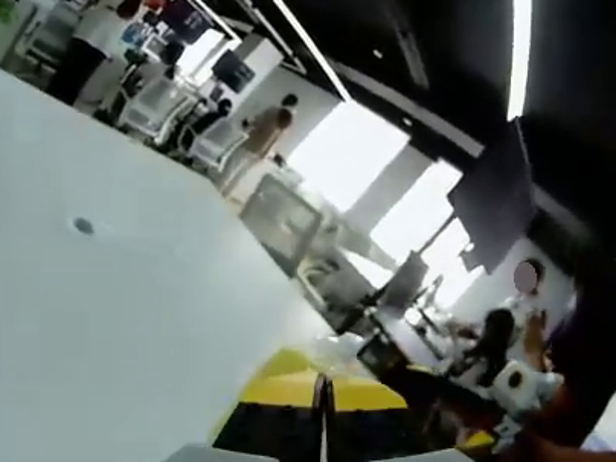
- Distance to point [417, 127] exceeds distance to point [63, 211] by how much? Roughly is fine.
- Approximately 4.7 meters
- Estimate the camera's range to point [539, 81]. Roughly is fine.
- Approximately 2.1 meters
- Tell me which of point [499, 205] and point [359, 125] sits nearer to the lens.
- Point [499, 205]
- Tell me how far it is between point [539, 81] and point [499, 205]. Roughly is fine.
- Approximately 2.1 meters
